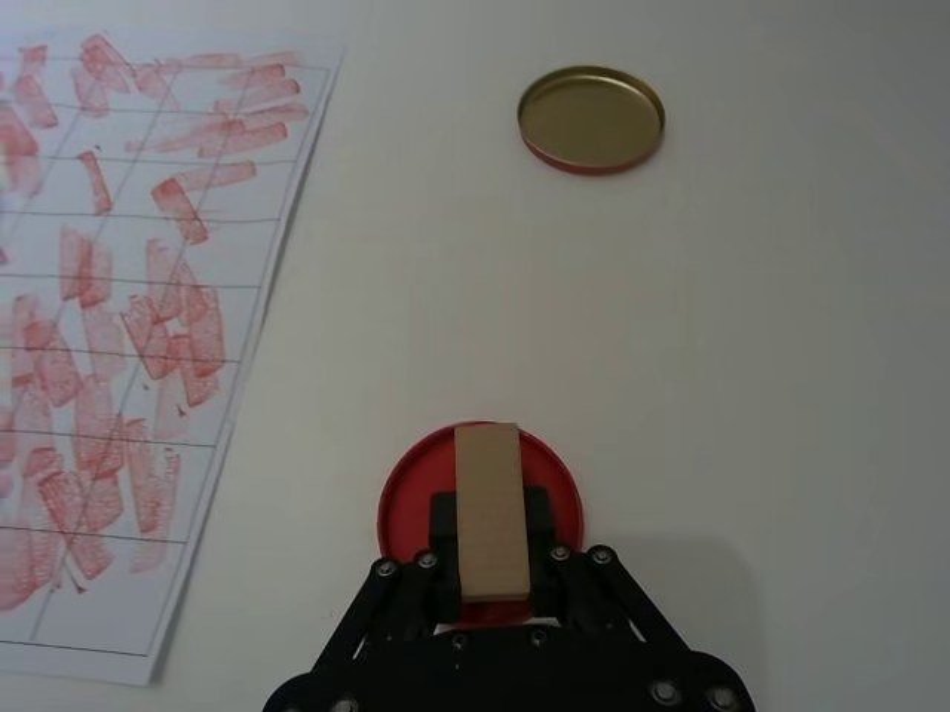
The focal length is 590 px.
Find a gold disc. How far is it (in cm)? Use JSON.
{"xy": [593, 120], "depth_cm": 25.7}
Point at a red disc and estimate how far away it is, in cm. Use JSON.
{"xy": [404, 497], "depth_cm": 18.2}
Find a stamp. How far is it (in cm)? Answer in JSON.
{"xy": [489, 481], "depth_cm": 15.2}
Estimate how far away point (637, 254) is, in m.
0.228
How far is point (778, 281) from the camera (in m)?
0.220
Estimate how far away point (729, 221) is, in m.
0.233
